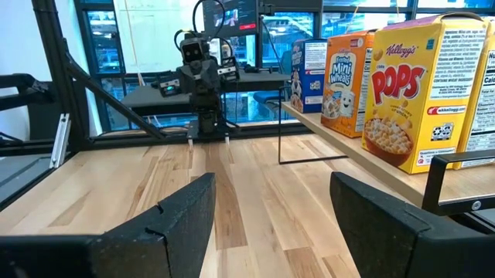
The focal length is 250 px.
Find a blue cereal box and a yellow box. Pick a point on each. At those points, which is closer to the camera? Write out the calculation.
Blue cereal box: pixel (308, 49), depth ≈ 40.1 cm
Yellow box: pixel (476, 140), depth ≈ 19.7 cm
Compare the depths: 19.7 < 40.1
Answer: yellow box
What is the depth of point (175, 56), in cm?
309.4
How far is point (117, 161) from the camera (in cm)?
63.0
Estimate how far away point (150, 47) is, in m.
3.026
